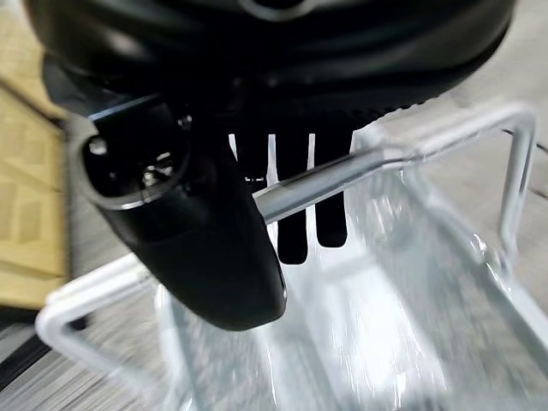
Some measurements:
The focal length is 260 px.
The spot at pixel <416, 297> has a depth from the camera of 352 millimetres.
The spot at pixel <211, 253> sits 62 millimetres from the camera.
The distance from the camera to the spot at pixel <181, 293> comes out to 68 millimetres.
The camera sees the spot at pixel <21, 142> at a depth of 1079 millimetres.
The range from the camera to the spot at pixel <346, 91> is 55 millimetres.
